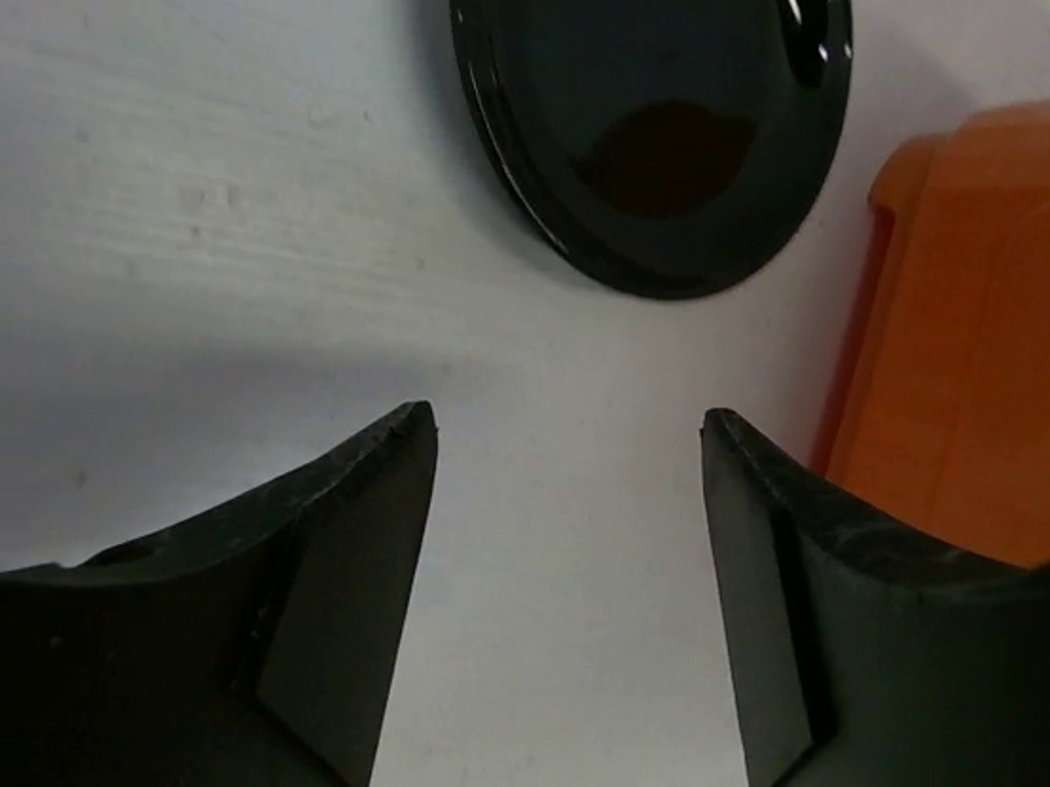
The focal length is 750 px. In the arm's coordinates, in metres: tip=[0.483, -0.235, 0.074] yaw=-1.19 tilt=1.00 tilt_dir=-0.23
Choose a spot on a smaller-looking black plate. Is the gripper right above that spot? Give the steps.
Smaller-looking black plate: at (651, 23)
Where the gripper would land: (432, 384)
Gap right in the image: about 0.062 m
Gap up in the image: about 0.097 m
Image right, in the arm's axes = (cos(yaw), sin(yaw)) = (cos(-1.19), sin(-1.19)) = (0.372, -0.928)
Image up, in the arm's axes = (-sin(yaw), cos(yaw)) = (0.928, 0.372)
Move = gap right * image right + gap up * image up = 0.062 * (0.372, -0.928) + 0.097 * (0.928, 0.372) = (0.113, -0.021) m
New position = tip + move = (0.483, -0.235) + (0.113, -0.021) = (0.596, -0.256) m
Length of the move = sqrt(0.113^2 + (-0.021)^2) = 0.115 m
Lined up (within 0.02 m)? 0.115 >= 0.02, so no
